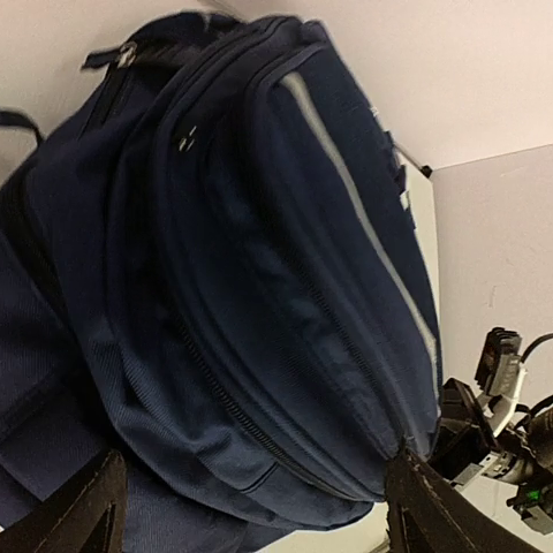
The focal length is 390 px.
Operator: If we drive the gripper forward 10 centimeters, do the fingertips stop short of the point where they'd be even with the bag at [190, 290]?
1) Yes 2) No
Robot: 2)
Operator: Considering only up and down in the image, which one takes the gripper toward the bag at [190, 290]?
1) down 2) up
Robot: 2)
Operator: Can you say whether moving the gripper left would take it away from the bag at [190, 290]?
1) No 2) Yes
Robot: 1)
